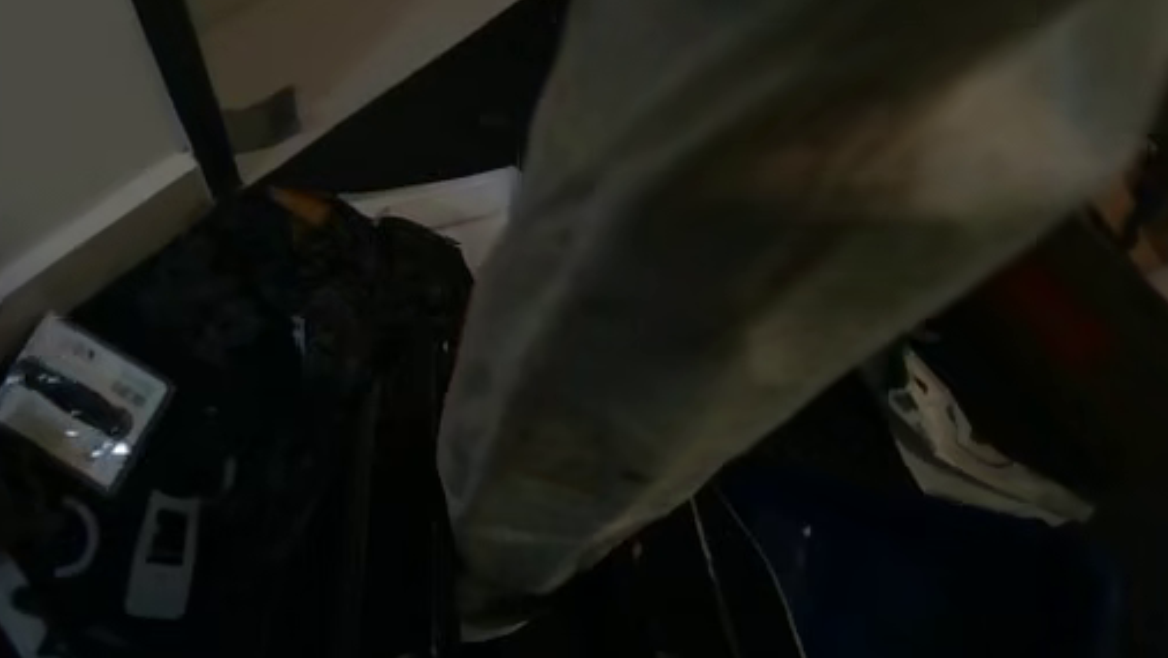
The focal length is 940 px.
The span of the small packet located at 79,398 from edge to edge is twelve centimetres.
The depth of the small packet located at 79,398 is seventy-one centimetres.
